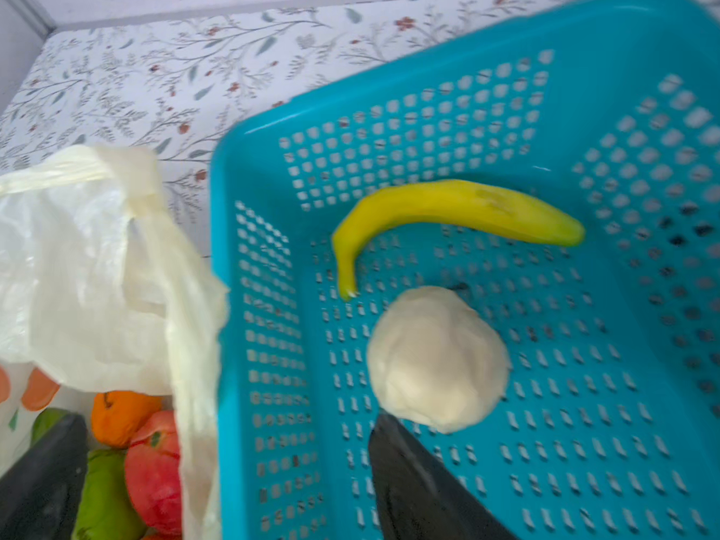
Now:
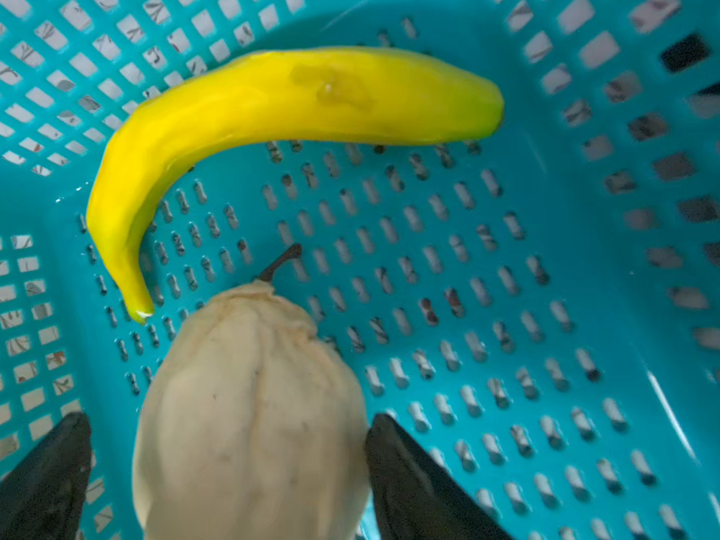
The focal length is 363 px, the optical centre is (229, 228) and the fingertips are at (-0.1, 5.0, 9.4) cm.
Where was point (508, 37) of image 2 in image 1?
[588, 205]
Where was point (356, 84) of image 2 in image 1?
[509, 204]
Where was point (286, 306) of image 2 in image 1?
[461, 301]
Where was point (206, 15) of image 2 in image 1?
[431, 158]
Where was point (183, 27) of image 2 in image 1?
[417, 160]
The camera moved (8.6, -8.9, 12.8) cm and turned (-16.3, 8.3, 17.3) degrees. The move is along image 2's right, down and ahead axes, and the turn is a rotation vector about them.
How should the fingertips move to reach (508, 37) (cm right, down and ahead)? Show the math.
Match in image 1: (588, 205)
Lens distortion: small, but non-square pixels can throw off triangulation
Depth by eye ≈ 11.5 cm
Right of the camera ≈ 8.8 cm
Down from the camera ≈ -5.7 cm
From the fingertips = (right, down, depth) - fingertips = (8.8, -5.7, 11.5) - (-0.1, 5.0, 9.4) = (8.9, -10.7, 2.1) cm
Between the fingers? no
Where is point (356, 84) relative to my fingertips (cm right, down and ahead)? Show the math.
Match in image 1: (509, 204)
Lens distortion: small
With the camera's turn undone = (509, 204) rotated by (16.3, -8.3, -17.3) degrees = (420, 28)
Parallax in x = 420 - 356 = 64 px
Pixels from centre = 420 - 229 = 191 px
Depth = (focal length × move right - pixels from centre × move ahead) / parallax = (363 × 8.6 - 191 × 12.8) / 64 = (3121.8 - 2444.8) / 64 = 677 / 64 = 10.6 cm
Right of the camera ≈ 3.7 cm
Down from the camera ≈ -3.9 cm
From the fingertips = (right, down, depth) - fingertips = (3.7, -3.9, 10.6) - (-0.1, 5.0, 9.4) = (3.8, -8.9, 1.2) cm
Between the fingers? no
